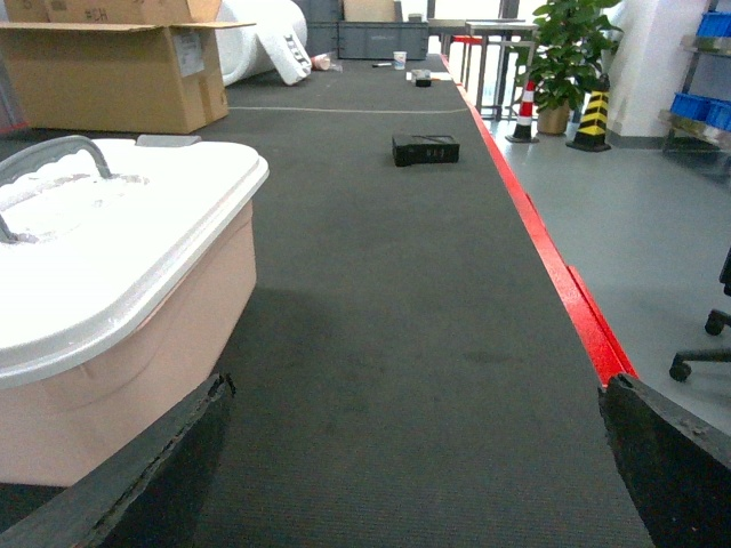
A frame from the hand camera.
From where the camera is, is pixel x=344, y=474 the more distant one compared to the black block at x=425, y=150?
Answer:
No.
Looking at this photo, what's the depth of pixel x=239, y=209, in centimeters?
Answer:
38.3 centimeters.
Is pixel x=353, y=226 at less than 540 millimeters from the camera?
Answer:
No.
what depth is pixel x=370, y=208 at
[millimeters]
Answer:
767 millimeters.
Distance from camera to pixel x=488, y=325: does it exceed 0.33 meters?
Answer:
Yes.
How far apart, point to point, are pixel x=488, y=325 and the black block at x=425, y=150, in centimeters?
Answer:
57.9 centimeters.
